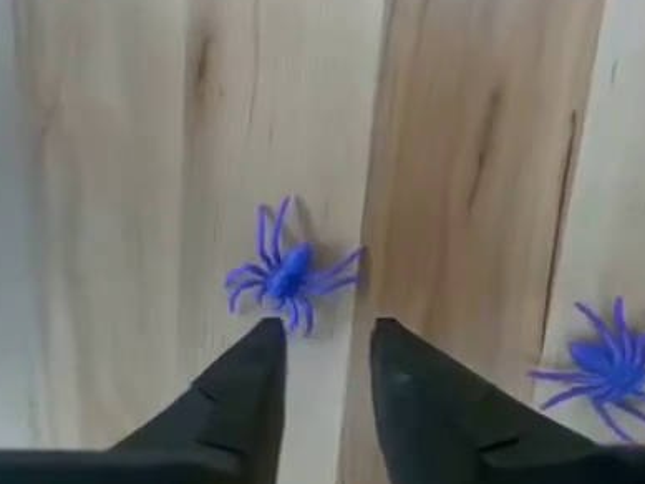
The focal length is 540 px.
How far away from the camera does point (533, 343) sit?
0.12 metres

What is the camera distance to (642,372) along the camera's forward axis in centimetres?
12.4

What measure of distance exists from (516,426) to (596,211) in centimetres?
7.0

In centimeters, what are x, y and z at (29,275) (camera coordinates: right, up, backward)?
(-7.7, -0.9, -13.5)

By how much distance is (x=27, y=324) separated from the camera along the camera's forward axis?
0.453ft

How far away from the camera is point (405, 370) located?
8.2cm

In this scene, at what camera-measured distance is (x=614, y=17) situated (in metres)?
0.11

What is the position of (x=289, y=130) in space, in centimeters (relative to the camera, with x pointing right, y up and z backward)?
(-0.8, 2.5, -12.2)

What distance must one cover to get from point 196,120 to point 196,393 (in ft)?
0.24

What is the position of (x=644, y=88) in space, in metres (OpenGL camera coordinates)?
(0.065, 0.031, -0.113)

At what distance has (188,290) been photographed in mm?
132

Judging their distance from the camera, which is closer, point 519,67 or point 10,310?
point 519,67

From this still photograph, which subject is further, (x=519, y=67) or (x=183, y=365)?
(x=183, y=365)

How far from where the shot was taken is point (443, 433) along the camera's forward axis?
0.227 ft

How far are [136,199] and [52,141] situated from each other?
2.6 cm

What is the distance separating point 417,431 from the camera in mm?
78

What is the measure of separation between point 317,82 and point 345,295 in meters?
0.05

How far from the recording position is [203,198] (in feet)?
0.42

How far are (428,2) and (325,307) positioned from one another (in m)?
0.07

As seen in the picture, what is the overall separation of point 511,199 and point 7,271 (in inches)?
4.97
